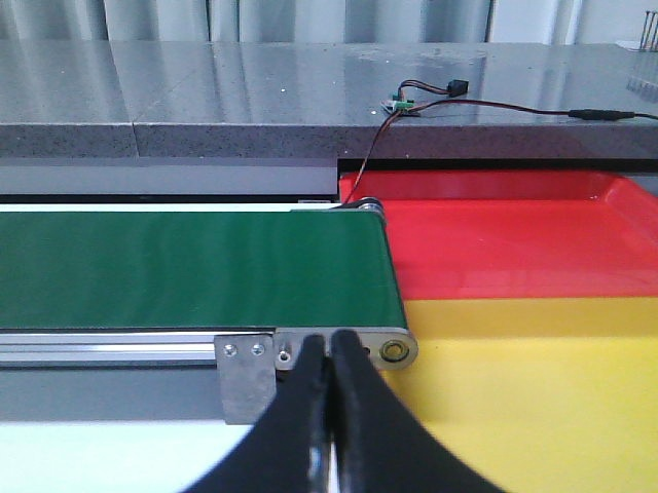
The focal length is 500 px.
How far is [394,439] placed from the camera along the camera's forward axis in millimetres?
72

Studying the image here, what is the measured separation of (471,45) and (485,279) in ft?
2.42

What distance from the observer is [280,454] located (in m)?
0.07

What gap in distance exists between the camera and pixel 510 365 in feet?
1.16

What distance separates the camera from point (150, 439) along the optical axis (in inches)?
12.01

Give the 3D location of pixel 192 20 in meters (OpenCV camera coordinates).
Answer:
(-0.285, -0.461, 1.094)

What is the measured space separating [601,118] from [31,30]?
1146 millimetres

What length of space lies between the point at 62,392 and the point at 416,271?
295 millimetres

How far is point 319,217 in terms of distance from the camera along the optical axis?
1.336 ft

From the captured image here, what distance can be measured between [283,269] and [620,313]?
0.25 metres

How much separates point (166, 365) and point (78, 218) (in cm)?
15.3

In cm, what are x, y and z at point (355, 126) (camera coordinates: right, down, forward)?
(3.2, -11.6, 54.3)

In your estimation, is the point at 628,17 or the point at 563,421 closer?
the point at 563,421

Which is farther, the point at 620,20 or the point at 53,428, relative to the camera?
the point at 620,20

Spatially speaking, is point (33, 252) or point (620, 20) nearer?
point (33, 252)

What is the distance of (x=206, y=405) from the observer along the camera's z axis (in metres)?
0.33

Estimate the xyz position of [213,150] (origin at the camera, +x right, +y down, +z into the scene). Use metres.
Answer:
(-0.123, -0.092, 0.555)

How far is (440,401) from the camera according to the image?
326mm

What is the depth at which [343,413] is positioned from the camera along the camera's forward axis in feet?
0.27

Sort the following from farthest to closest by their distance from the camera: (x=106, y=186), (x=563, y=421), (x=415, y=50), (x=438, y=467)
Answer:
(x=415, y=50) → (x=106, y=186) → (x=563, y=421) → (x=438, y=467)

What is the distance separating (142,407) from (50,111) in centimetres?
40.9

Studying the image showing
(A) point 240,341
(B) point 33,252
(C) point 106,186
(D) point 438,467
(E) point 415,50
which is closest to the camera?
(D) point 438,467

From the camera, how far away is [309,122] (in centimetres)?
55.2
